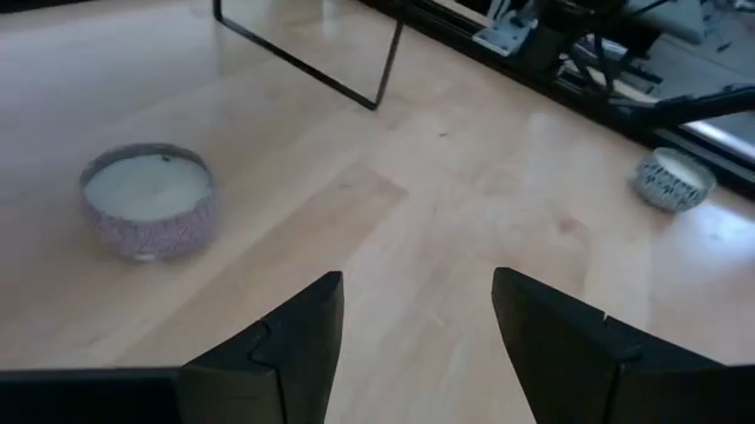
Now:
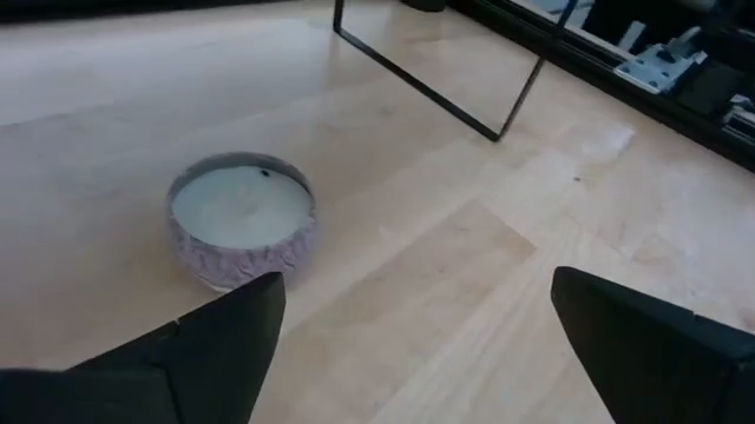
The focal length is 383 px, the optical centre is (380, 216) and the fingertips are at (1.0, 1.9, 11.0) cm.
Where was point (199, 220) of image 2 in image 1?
[113, 203]
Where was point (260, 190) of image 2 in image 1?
[162, 173]
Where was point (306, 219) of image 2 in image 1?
[206, 191]
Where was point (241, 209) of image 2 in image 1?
[148, 190]
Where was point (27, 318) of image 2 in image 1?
out of view
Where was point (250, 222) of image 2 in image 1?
[158, 199]
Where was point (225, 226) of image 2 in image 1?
[137, 204]
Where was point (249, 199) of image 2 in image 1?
[154, 181]
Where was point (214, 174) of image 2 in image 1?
[118, 164]
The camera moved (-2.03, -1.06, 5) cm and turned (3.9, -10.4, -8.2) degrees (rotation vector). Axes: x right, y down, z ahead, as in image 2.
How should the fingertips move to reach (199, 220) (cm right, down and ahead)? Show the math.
Same point in image 1: (113, 203)
Lens distortion: small, but the shift is too small to rely on once the turn is undone
Estimated depth ≈ 14.5 cm
Right of the camera = (x - centre x) * depth / focal length = (199 - 380) * 14.5 / 383 = -6.9 cm
Down from the camera = (y - centre y) * depth / focal length = (220 - 216) * 14.5 / 383 = 0.2 cm
Offset = (right, down, depth) - fingertips = (-6.9, 0.2, 14.5) - (1.0, 1.9, 11.0) = (-7.9, -1.7, 3.5) cm
Is that point where the fingertips would close? no
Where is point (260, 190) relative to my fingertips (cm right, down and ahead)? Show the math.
Same point in image 1: (162, 173)
Lens distortion: small, but the shift is too small to rely on once the turn is undone
Estimated depth ≈ 16.7 cm
Right of the camera = (x - centre x) * depth / focal length = (260 - 380) * 16.7 / 383 = -5.2 cm
Down from the camera = (y - centre y) * depth / focal length = (190 - 216) * 16.7 / 383 = -1.1 cm
Offset = (right, down, depth) - fingertips = (-5.2, -1.1, 16.7) - (1.0, 1.9, 11.0) = (-6.2, -3.0, 5.7) cm
Is that point where the fingertips would close? no
